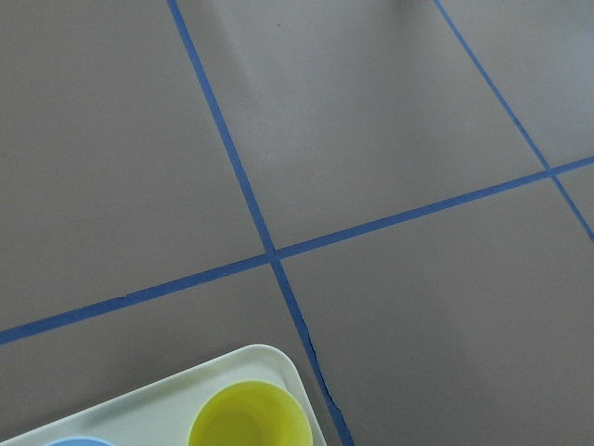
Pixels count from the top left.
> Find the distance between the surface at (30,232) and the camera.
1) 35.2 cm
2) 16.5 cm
1
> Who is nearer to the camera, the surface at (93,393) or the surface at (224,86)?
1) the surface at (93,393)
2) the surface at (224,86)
1
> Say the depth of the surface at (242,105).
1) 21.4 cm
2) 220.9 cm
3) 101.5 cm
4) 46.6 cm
4
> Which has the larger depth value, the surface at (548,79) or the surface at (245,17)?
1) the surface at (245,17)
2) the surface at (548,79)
2
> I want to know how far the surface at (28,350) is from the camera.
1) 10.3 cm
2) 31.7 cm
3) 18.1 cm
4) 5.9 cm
2
